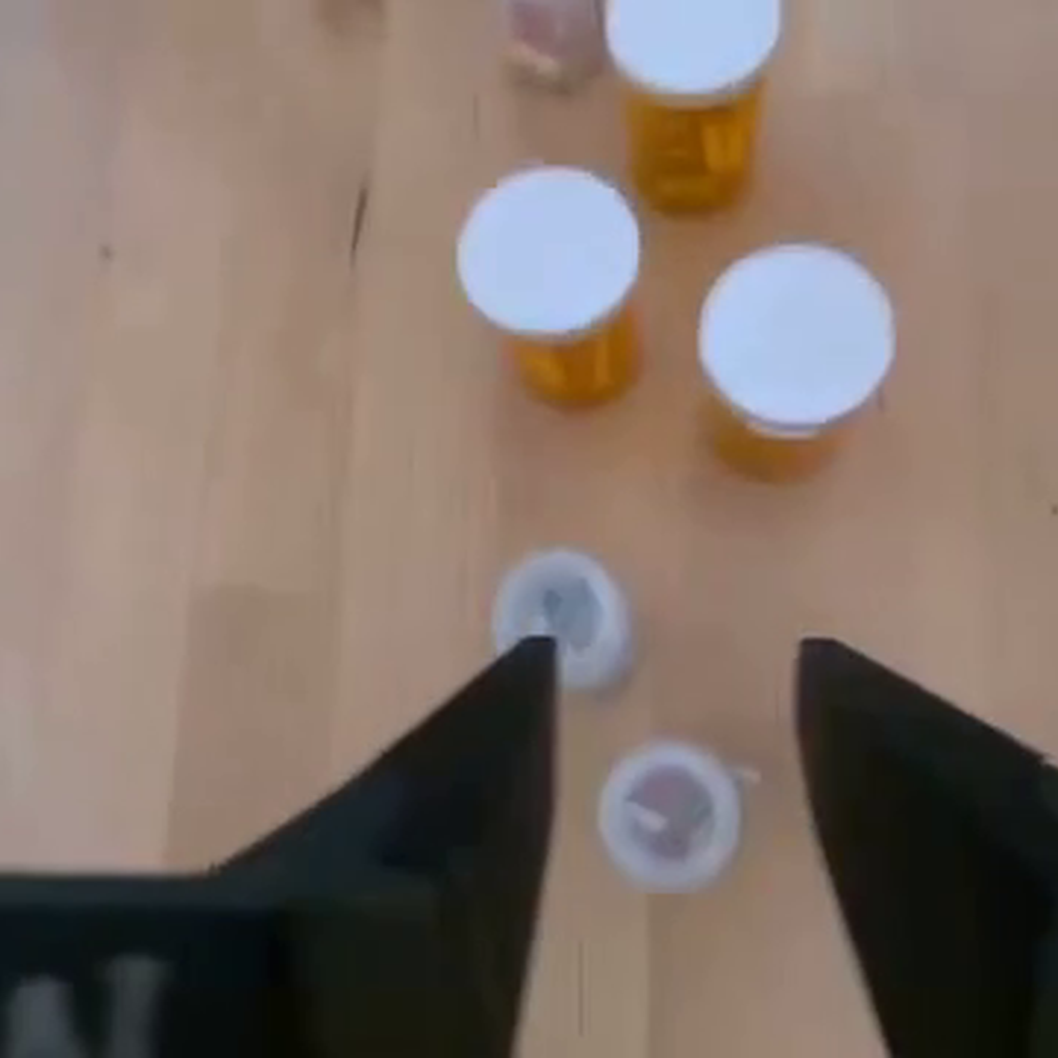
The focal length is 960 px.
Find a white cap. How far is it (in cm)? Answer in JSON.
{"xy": [548, 254], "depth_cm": 23.5}
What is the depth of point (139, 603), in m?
0.296
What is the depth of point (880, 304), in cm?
22.4
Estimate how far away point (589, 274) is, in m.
0.235
